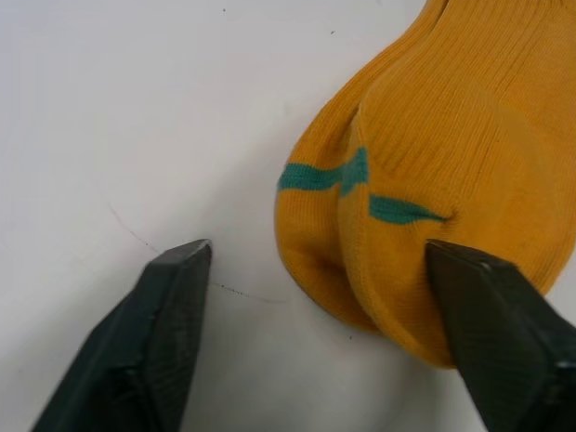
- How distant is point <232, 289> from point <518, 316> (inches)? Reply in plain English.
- The distance from point <518, 316> to point <232, 289> is 2.7 inches.
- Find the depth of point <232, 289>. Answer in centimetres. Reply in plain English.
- From the viewpoint of this photo, point <232, 289> is 10.3 centimetres away.
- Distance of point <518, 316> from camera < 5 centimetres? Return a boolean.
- false
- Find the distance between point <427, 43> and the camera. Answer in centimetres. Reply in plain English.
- Looking through the camera, point <427, 43> is about 13.2 centimetres away.
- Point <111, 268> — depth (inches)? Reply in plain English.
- Point <111, 268> sits 3.9 inches from the camera.
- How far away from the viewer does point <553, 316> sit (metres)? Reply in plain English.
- Point <553, 316> has a depth from the camera of 0.063 metres.
